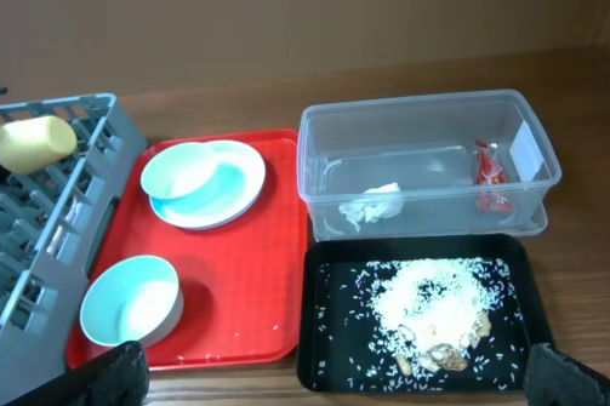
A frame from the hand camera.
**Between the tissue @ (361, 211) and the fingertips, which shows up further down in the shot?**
In the shot, the fingertips appear further down.

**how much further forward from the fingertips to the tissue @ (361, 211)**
38 centimeters or so.

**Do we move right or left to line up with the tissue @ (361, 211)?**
Going by the photo, right.

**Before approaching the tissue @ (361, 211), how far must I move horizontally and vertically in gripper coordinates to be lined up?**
Move 3 centimeters to the right and 13 centimeters down.

